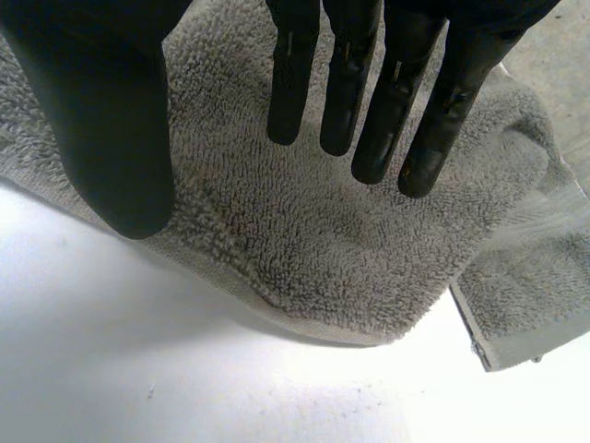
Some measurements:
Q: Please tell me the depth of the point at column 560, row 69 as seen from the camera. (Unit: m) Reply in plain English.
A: Depth: 0.590 m.
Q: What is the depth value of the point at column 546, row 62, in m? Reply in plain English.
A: That's 0.609 m.
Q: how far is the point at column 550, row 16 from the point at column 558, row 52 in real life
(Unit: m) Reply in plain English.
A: It comes to 0.069 m.
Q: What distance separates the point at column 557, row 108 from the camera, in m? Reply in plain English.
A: It's about 0.590 m away.
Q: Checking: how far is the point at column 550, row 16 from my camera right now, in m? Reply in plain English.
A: 0.610 m, roughly.
